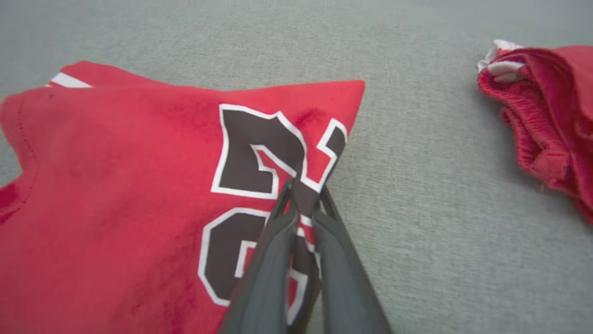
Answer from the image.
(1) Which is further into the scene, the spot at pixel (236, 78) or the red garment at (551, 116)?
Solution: the spot at pixel (236, 78)
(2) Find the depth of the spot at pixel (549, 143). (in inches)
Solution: 4.9in
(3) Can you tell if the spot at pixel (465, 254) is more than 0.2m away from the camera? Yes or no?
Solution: no
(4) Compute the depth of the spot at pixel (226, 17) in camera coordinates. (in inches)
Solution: 9.6in
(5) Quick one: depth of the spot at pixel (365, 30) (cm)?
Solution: 22.7cm
